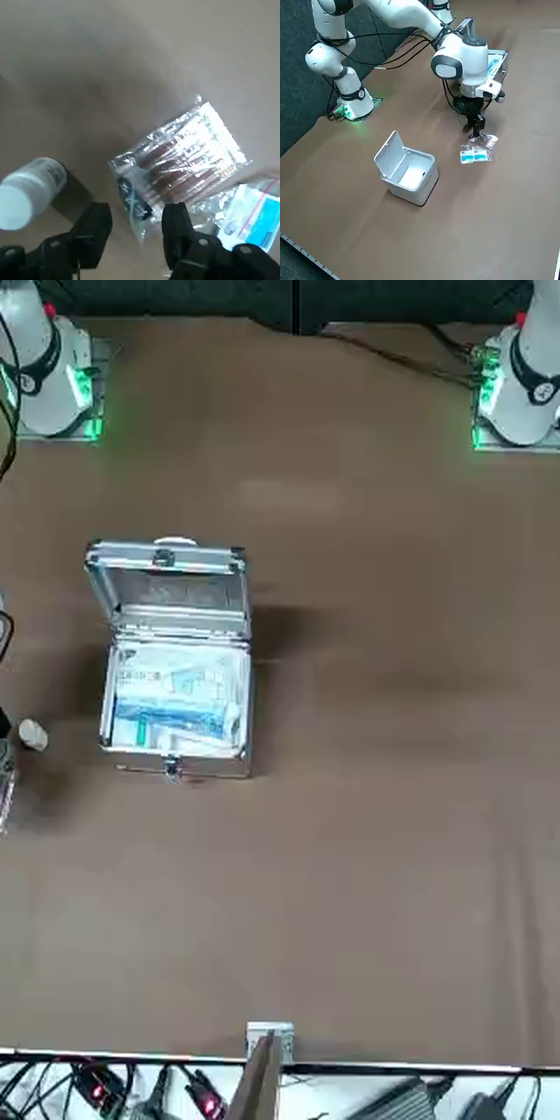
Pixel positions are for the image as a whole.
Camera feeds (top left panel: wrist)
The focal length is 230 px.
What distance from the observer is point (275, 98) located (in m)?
0.177

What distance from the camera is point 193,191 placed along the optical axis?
192 millimetres

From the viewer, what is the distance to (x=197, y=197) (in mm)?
193

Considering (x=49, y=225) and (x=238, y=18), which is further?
(x=49, y=225)

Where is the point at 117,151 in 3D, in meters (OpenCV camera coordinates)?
(-0.018, 0.009, 0.189)

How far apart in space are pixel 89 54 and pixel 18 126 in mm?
82

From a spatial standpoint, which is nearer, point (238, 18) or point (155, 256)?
point (238, 18)

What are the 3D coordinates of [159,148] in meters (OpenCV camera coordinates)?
(0.016, 0.007, 0.187)

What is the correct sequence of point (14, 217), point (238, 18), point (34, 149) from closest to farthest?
1. point (14, 217)
2. point (238, 18)
3. point (34, 149)

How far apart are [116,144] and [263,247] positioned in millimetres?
161

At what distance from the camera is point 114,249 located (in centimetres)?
20.5

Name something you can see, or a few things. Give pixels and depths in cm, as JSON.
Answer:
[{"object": "swab packet", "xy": [182, 154], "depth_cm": 18.7}]

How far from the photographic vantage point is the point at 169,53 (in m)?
0.174

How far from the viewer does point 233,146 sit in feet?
0.608

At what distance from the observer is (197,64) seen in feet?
0.573

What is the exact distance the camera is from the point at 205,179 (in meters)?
0.190

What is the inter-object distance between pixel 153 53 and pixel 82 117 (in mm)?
75

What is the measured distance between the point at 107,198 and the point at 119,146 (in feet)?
0.154
